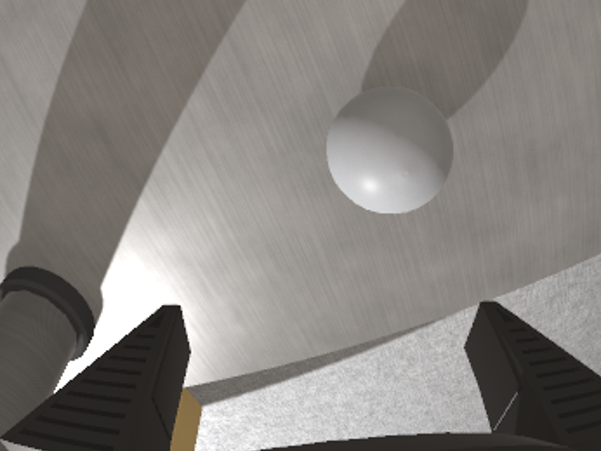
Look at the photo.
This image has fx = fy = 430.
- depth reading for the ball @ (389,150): 7.1 inches
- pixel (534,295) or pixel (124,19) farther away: pixel (534,295)
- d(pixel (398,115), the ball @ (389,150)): 0.7 inches
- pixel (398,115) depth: 7.1 inches
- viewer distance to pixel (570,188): 10.1 inches
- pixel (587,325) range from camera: 51.7 inches
